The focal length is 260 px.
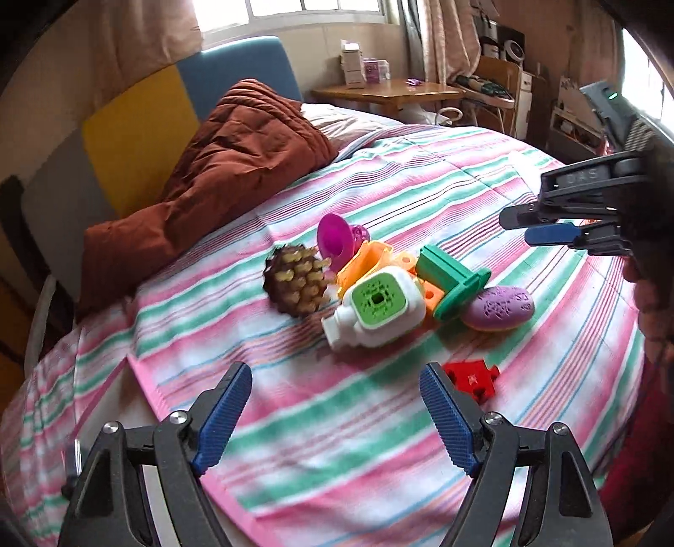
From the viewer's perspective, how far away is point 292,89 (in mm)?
684

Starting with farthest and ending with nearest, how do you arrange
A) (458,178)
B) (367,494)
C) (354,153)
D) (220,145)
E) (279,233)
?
(354,153)
(220,145)
(458,178)
(279,233)
(367,494)

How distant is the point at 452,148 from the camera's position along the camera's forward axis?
41.2 centimetres

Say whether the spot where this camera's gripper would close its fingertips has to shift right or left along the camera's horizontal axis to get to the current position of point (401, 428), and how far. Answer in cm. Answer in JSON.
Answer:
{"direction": "right", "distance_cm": 4.7}

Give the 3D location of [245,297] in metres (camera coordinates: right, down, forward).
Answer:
(-0.090, 0.003, 0.251)

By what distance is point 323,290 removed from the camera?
0.224m

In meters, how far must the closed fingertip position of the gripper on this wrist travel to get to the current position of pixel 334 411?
0.067

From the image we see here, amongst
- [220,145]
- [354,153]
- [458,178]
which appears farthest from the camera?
[354,153]

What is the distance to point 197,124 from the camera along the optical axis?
59.4 centimetres

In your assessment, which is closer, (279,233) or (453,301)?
(453,301)

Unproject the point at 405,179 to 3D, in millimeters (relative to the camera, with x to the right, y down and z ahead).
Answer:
(105, -169, 344)

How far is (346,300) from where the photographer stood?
0.194 m

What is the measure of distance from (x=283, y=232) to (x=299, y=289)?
12.6 cm

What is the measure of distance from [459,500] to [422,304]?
14.6 cm

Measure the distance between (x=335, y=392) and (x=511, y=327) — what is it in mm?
153

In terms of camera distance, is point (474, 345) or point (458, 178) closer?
point (474, 345)

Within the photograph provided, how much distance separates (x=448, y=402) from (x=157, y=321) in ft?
0.960

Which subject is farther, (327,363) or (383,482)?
(327,363)

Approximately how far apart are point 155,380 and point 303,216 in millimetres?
260

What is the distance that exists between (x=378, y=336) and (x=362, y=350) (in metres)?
0.028

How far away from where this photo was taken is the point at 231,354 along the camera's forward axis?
21.2 centimetres

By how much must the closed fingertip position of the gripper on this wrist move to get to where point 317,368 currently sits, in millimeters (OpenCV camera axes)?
(-13, 24, 68)

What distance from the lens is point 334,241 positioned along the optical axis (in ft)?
0.824

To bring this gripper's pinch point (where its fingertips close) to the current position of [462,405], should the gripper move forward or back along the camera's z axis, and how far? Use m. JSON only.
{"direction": "back", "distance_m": 0.053}

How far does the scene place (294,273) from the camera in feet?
0.671

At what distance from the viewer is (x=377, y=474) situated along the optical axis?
0.141m

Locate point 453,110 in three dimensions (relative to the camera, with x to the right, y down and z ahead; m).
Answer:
(0.470, -0.724, 0.750)
